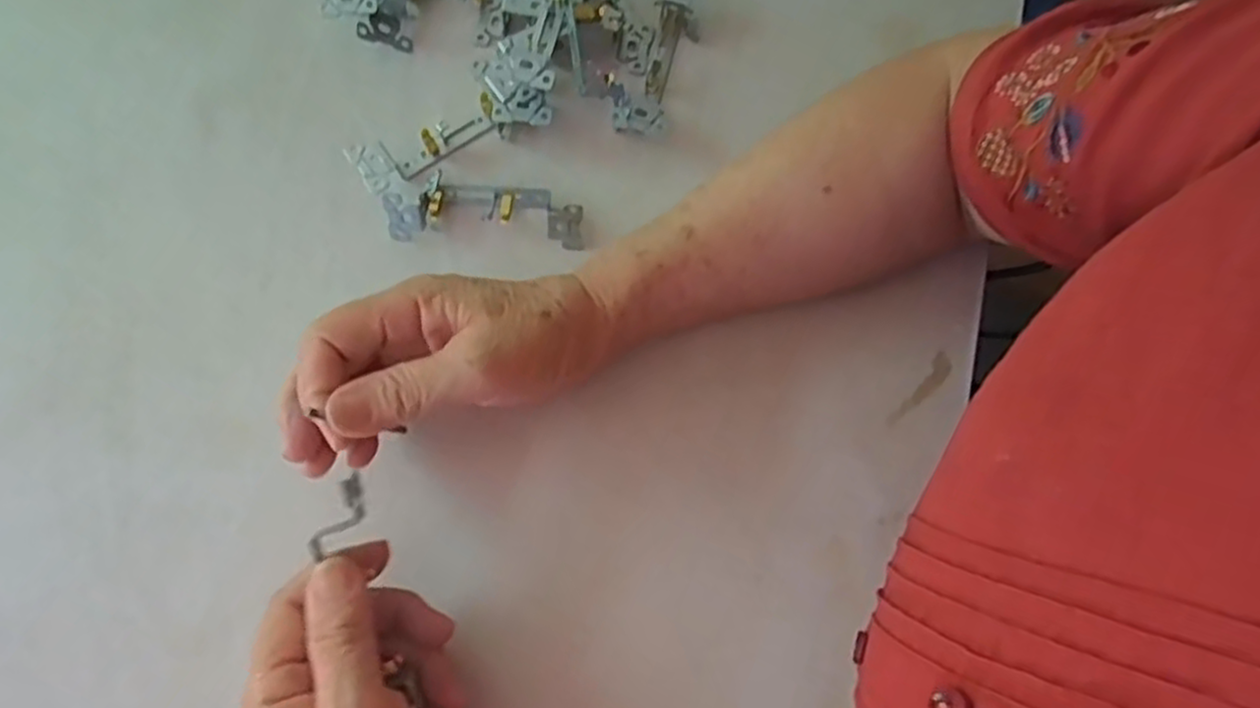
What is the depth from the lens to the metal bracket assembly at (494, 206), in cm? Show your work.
Edges: (380, 201), (583, 214)
Actual size across the view ≈ 10.9 cm
Size in pixels = sqrt((583 - 380)^2 + (214 - 201)^2) = 203 px
Focal length ≈ 750 px
Depth = focal length * actual size / size in pixels = 750 * 10.9 / 203 = 40.3 cm
